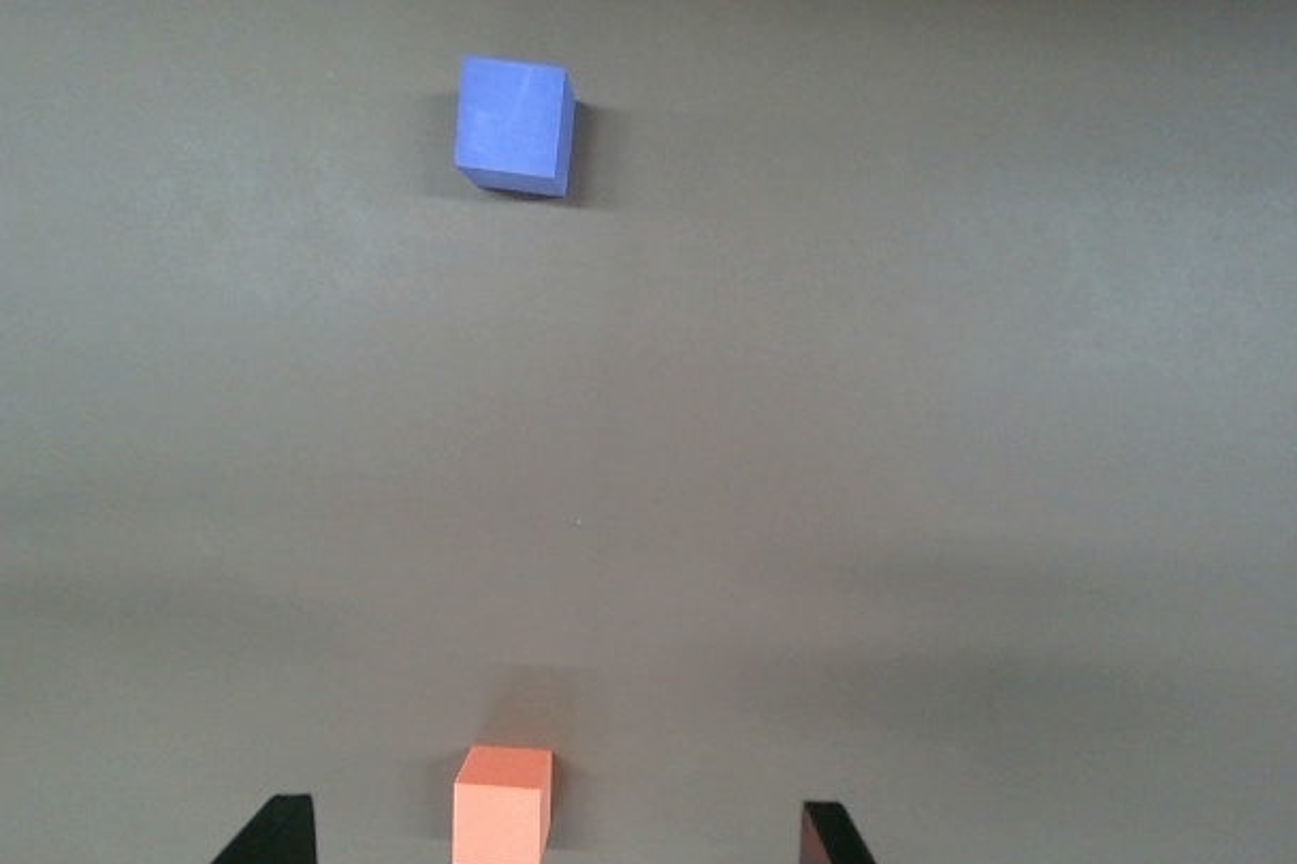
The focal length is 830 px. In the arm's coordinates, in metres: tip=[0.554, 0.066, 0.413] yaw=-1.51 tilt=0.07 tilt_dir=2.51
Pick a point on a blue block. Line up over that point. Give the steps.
Blue block: at (517, 107)
Spot straight below the gripper: (626, 498)
Gap right in the picture ≈ -0.060 m
Gap up in the picture ≈ 0.237 m
Picture right, in the arm's axes = (cos(yaw), sin(yaw)) = (cos(-1.51), sin(-1.51)) = (0.061, -0.998)
Picture up, in the arm's axes = (-sin(yaw), cos(yaw)) = (0.998, 0.061)
Move = gap right * picture right + gap up * picture up = -0.060 * (0.061, -0.998) + 0.237 * (0.998, 0.061) = (0.233, 0.074) m
Target = tip + move = (0.554, 0.066) + (0.233, 0.074) = (0.787, 0.140) m
Length of the move = sqrt(0.233^2 + 0.074^2) = 0.244 m
Lined up before moving (within 0.02 m)? 0.244 >= 0.02, so no
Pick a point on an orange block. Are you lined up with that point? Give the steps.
Orange block: at (502, 788)
Spot straight below the gripper: (626, 498)
Gap right in the picture ≈ -0.085 m
Gap up in the picture ≈ -0.193 m
Picture right, in the arm's axes = (cos(yaw), sin(yaw)) = (cos(-1.51), sin(-1.51)) = (0.061, -0.998)
Picture up, in the arm's axes = (-sin(yaw), cos(yaw)) = (0.998, 0.061)
Move = gap right * picture right + gap up * picture up = -0.085 * (0.061, -0.998) + (-0.193) * (0.998, 0.061) = (-0.198, 0.073) m
Target = tip + move = (0.554, 0.066) + (-0.198, 0.073) = (0.356, 0.139) m
Length of the move = sqrt((-0.198)^2 + 0.073^2) = 0.211 m
Lined up (within 0.02 m)? 0.211 >= 0.02, so no
